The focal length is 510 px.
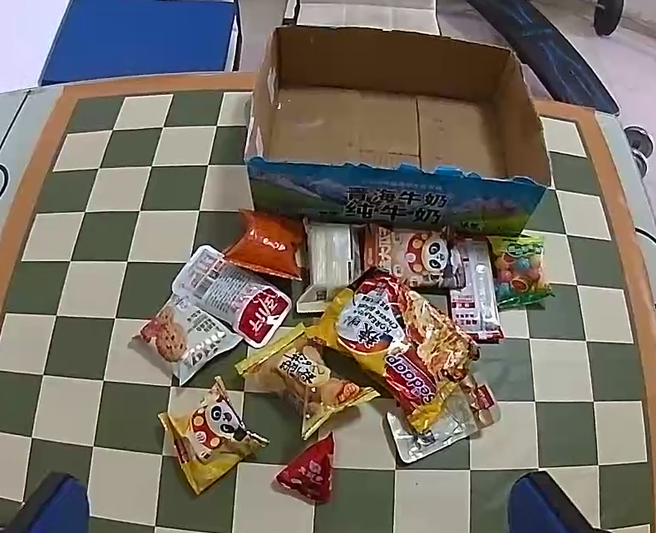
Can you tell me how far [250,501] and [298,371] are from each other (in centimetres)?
8.5

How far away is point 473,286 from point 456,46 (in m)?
0.224

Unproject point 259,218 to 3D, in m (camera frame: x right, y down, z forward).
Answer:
(-0.048, -0.034, 0.358)

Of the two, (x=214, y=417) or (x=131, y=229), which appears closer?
(x=214, y=417)

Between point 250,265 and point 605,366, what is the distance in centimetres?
27.3

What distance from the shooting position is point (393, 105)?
45.8 centimetres

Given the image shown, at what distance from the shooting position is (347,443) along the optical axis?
301 mm

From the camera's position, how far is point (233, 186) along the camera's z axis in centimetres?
40.6

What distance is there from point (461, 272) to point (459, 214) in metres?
0.042

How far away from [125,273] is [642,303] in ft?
1.376

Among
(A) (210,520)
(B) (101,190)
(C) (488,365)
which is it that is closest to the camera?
(A) (210,520)

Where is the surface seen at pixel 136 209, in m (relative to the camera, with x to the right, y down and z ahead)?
(-0.154, -0.048, 0.393)

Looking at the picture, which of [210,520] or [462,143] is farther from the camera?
[462,143]

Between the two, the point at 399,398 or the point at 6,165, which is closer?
the point at 399,398

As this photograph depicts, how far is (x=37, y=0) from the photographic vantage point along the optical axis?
0.895 meters

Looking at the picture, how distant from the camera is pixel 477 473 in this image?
29.5 centimetres

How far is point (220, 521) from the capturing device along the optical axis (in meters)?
0.271

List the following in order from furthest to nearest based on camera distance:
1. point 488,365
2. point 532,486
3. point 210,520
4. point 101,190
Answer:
point 101,190 → point 488,365 → point 210,520 → point 532,486

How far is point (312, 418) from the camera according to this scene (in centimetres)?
28.0

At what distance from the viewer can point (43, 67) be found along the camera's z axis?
38.60 inches

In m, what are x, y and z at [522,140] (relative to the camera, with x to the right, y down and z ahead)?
(0.159, -0.105, 0.389)

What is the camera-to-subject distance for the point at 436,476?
0.958 feet

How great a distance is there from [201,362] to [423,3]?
1.345 meters
